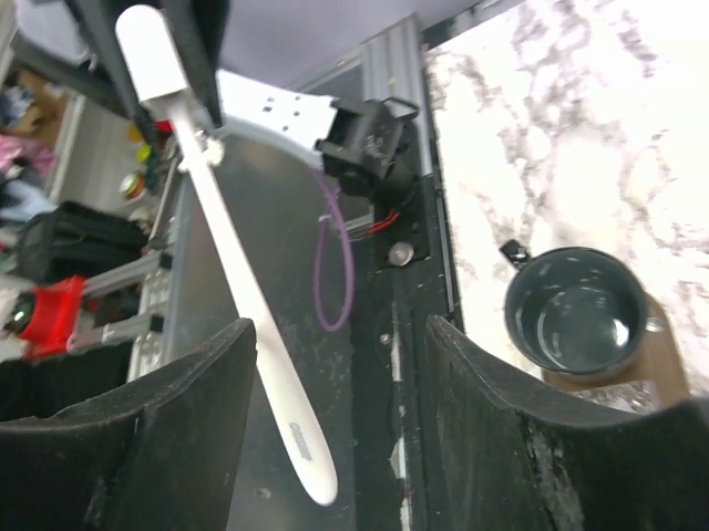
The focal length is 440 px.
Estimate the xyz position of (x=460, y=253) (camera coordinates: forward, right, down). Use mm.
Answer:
(481, 113, -16)

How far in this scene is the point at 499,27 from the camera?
0.548 m

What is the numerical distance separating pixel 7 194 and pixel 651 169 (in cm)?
200.6

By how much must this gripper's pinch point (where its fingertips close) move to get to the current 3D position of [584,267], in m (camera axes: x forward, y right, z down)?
(0.171, 0.174, -0.021)

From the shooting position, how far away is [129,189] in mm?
2260

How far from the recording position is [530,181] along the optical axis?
1.515 feet

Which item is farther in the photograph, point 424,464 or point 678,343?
point 424,464

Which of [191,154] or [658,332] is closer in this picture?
[191,154]

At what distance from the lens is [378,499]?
444 mm

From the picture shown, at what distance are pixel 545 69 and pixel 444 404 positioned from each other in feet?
1.635

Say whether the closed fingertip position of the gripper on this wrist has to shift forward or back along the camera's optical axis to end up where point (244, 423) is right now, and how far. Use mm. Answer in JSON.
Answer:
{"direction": "back", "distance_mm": 19}

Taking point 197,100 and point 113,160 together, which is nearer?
point 197,100

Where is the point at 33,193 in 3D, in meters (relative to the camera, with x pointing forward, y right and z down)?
(1.684, -1.273, -0.297)

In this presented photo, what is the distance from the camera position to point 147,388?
0.086 m

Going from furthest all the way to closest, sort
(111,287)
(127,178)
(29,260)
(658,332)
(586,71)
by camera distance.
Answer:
(127,178) > (29,260) > (111,287) > (586,71) > (658,332)

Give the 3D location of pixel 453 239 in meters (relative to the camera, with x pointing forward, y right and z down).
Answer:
(0.491, 0.108, -0.033)

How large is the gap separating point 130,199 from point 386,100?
2.089 metres

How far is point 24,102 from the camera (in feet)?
5.942

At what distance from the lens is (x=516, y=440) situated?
6.4 cm

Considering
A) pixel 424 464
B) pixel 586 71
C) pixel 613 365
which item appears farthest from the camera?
pixel 586 71

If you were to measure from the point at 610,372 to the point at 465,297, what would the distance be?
0.197 m

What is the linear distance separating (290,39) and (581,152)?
47.3 cm

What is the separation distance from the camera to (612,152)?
424 millimetres

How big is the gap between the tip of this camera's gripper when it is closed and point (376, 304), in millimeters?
371

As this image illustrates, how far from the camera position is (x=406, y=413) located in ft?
1.499

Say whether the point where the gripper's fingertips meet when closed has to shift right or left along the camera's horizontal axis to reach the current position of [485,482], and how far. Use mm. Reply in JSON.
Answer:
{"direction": "right", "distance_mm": 30}

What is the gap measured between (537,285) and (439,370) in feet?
0.810
